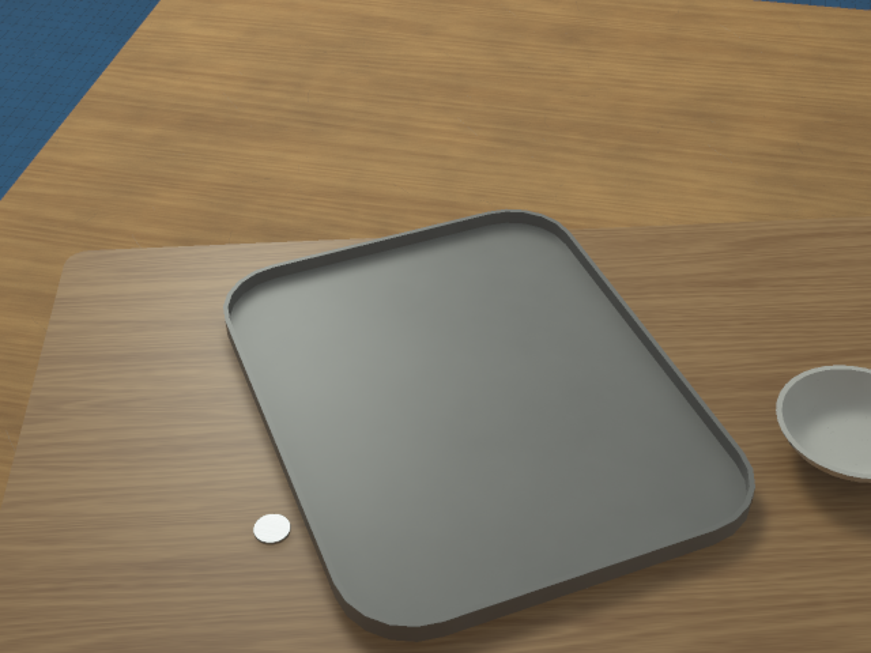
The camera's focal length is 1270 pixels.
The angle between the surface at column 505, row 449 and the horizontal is 0 degrees.
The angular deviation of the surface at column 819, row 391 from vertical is 42 degrees.
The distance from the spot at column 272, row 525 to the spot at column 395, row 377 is 12.0cm.
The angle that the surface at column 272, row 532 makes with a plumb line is 90 degrees.
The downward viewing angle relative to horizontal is 41 degrees.
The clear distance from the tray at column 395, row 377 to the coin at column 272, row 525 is 0.7cm.
